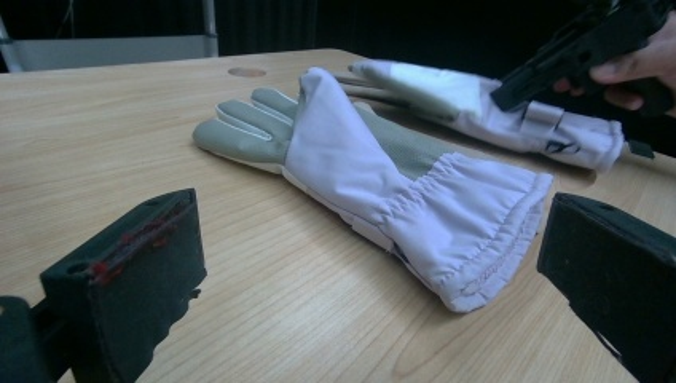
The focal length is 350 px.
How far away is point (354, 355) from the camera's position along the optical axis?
141 millimetres

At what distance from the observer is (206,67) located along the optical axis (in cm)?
46.1

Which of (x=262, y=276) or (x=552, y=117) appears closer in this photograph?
(x=262, y=276)

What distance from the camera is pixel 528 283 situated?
18.8 centimetres

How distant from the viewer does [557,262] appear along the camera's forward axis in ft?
0.276

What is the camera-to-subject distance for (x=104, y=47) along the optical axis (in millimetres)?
862

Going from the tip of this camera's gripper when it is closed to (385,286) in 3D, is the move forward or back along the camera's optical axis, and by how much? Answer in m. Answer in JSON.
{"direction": "forward", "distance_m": 0.061}

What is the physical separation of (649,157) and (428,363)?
1.270 feet

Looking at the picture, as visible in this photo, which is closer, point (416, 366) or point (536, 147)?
point (416, 366)

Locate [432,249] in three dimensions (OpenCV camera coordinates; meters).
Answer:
(0.045, 0.028, 0.165)

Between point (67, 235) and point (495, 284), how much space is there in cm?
22.0

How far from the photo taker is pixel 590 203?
0.080 metres

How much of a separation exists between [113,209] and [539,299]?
240 millimetres

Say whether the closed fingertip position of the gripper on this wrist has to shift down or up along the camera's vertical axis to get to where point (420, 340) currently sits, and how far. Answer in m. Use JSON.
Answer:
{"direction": "down", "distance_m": 0.057}

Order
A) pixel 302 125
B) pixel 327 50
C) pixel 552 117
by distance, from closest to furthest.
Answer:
pixel 302 125 → pixel 552 117 → pixel 327 50

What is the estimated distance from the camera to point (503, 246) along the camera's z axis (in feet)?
0.547

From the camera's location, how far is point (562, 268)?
0.083 meters

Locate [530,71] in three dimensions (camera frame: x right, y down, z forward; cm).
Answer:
(17.4, -11.0, 31.2)

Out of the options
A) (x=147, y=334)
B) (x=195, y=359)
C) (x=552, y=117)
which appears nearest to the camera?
(x=147, y=334)

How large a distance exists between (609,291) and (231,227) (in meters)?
0.173

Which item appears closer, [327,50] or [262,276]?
[262,276]

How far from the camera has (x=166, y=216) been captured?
0.070m

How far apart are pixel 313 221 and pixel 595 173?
0.915 feet

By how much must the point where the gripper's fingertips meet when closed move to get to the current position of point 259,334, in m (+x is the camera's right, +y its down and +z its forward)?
(-0.043, 0.052, 0.030)

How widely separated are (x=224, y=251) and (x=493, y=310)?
139 mm

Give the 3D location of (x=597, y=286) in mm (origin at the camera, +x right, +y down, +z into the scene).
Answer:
(55, 20, 73)

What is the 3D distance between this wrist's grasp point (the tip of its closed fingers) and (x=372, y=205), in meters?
0.077
